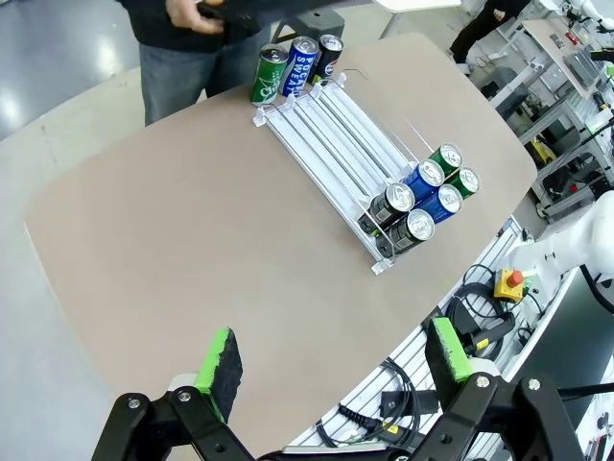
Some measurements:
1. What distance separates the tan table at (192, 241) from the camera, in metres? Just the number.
0.548
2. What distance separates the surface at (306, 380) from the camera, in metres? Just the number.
0.528
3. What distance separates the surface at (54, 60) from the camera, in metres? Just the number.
1.502
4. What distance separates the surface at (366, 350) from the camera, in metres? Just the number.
0.572
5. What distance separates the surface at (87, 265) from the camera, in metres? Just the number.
0.485
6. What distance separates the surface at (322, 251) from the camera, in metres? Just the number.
0.608
